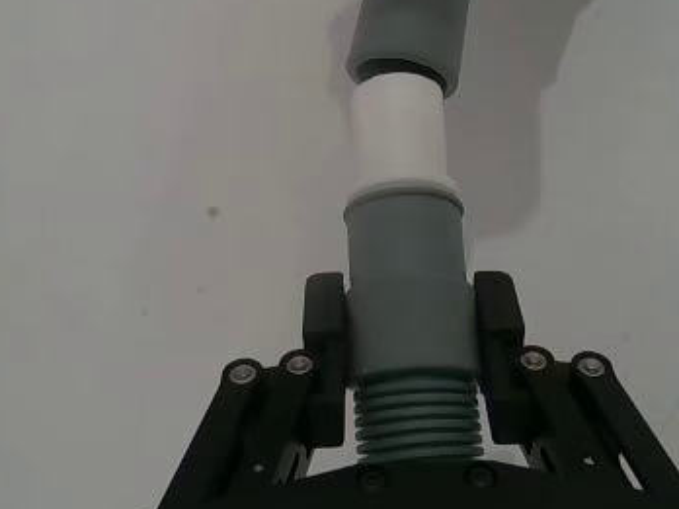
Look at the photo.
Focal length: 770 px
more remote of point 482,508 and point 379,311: Point 379,311
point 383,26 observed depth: 16.2 cm
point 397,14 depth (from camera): 16.2 cm
